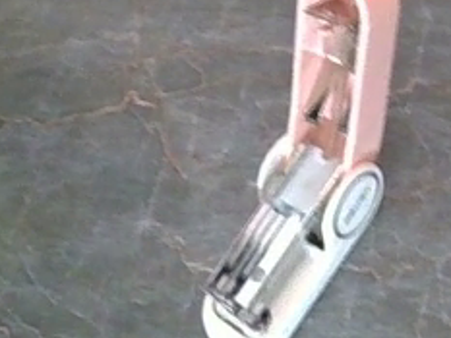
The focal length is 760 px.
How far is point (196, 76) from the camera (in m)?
0.275
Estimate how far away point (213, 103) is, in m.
0.267
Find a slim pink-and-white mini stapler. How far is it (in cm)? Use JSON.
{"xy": [320, 178], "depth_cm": 21.5}
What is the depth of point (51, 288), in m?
0.247
